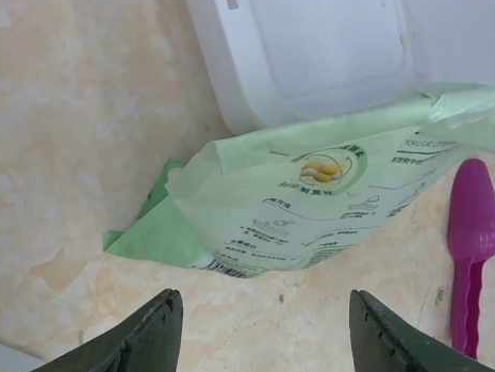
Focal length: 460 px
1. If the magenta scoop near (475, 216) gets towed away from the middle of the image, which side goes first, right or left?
right
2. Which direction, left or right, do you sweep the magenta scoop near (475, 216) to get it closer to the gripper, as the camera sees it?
left
